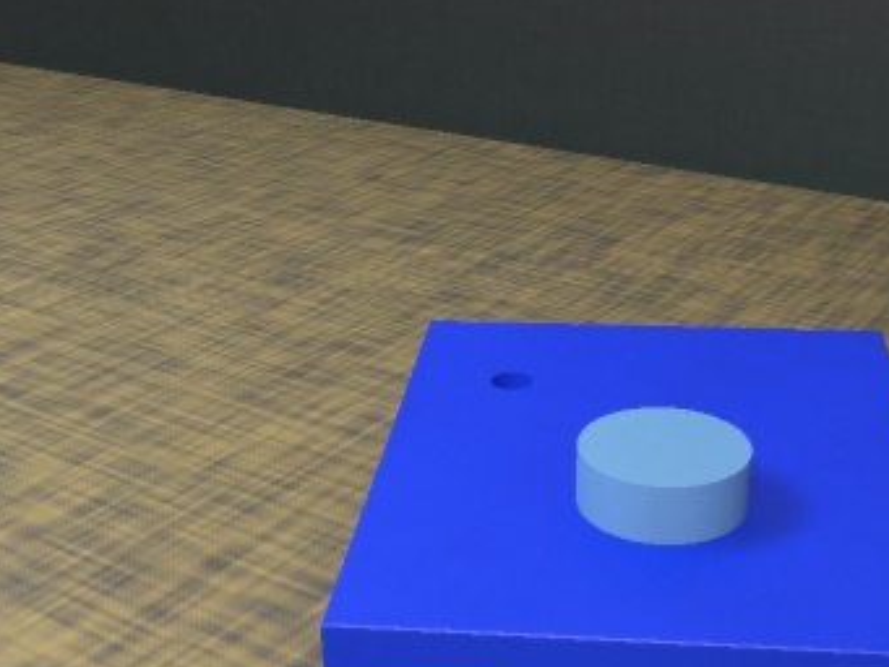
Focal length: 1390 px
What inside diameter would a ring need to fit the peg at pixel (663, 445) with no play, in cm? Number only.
4.9
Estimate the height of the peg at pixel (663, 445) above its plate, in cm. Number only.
1.8
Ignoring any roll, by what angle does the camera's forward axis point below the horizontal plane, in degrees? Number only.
23
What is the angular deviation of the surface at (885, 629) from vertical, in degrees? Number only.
90
